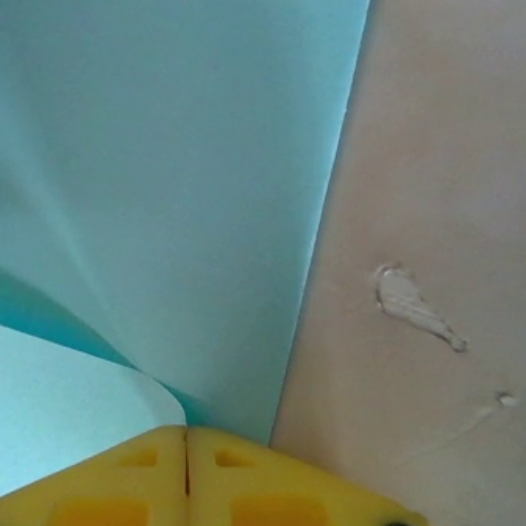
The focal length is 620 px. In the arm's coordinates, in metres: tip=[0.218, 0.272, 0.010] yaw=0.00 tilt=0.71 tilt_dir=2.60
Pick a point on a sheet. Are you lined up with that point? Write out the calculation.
Sheet: at (119, 81)
Spot straight below the gripper: (192, 455)
Offset right in the picture ≈ -0.013 m
Offset up in the picture ≈ 0.058 m
Picture right, in the arm's axes = (cos(yaw), sin(yaw)) = (cos(0.00), sin(0.00)) = (1.000, 0.000)
Picture up, in the arm's axes = (-sin(yaw), cos(yaw)) = (0.000, 1.000)
Move = offset right × picture right + offset up × picture up = -0.013 × (1.000, 0.000) + 0.058 × (0.000, 1.000) = (-0.013, 0.058) m
Goal = tip + move = (0.218, 0.272) + (-0.013, 0.058) = (0.205, 0.330) m
Distance to move = √((-0.013)² + 0.058²) = 0.059 m
Lined up (within 0.02 m)? 0.059 ≥ 0.02, so no
